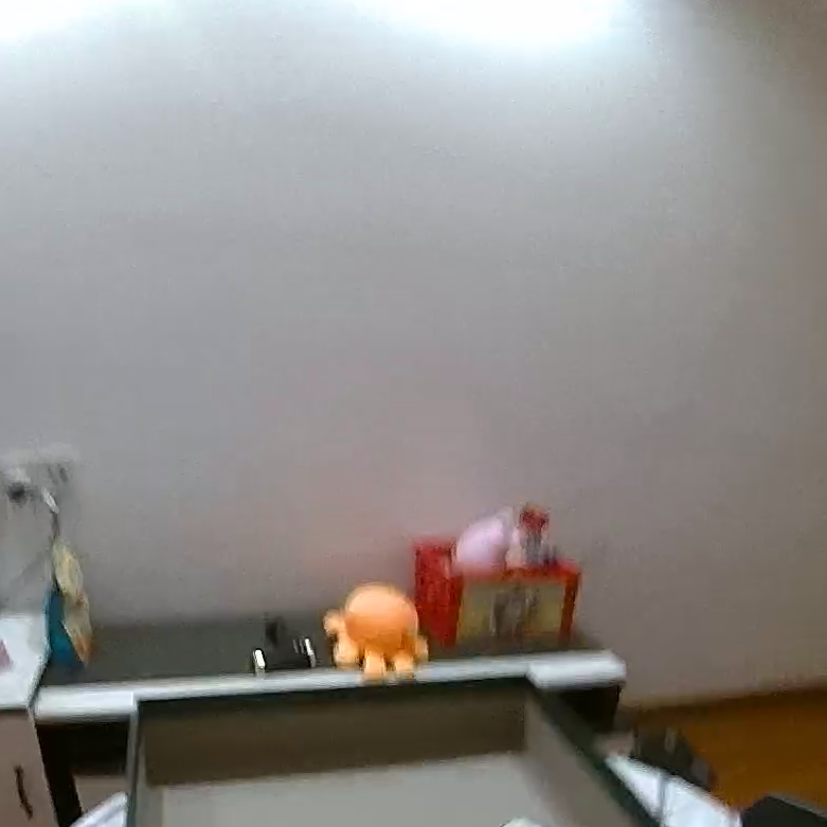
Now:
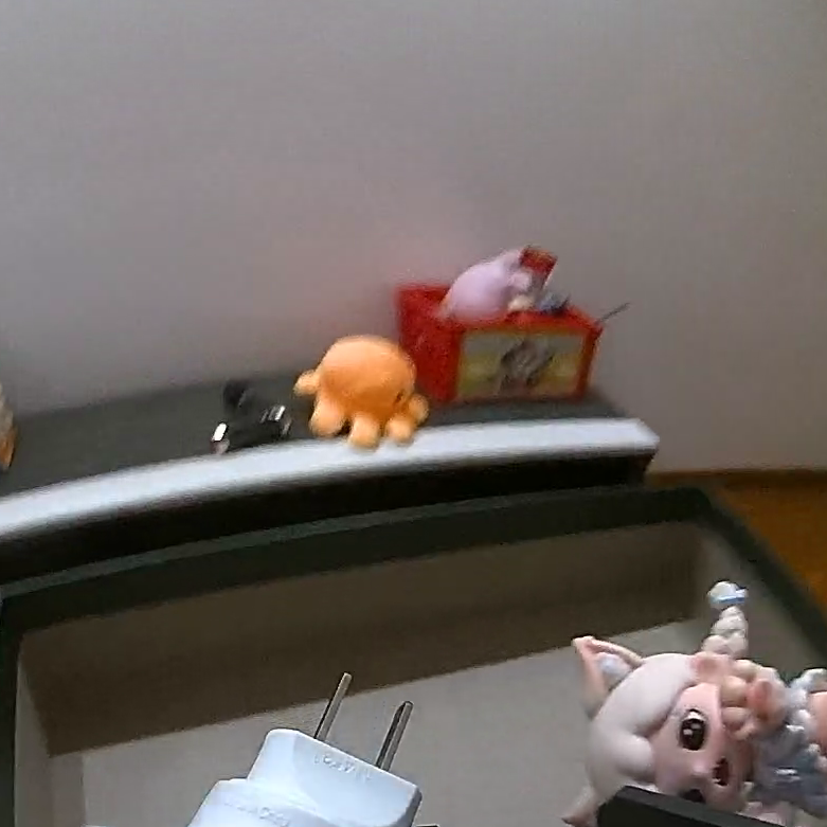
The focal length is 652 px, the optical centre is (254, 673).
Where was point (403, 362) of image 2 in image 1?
[410, 607]
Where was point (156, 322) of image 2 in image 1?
[216, 560]
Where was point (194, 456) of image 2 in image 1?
[236, 672]
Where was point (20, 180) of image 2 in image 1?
[121, 424]
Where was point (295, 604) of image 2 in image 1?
[283, 725]
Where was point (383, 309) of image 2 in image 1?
[399, 561]
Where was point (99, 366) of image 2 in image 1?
[166, 591]
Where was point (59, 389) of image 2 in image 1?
[132, 605]
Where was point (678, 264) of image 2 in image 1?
[660, 507]
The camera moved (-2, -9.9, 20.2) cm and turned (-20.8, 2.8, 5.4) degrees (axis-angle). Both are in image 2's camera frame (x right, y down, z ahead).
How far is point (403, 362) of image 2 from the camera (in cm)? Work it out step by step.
In image 1: (410, 607)
Lens distortion: too large to triangulate
Estimated depth ≈ 88.0 cm
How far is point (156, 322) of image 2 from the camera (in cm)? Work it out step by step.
In image 1: (216, 560)
Lens distortion: too large to triangulate
Estimated depth ≈ 100.7 cm
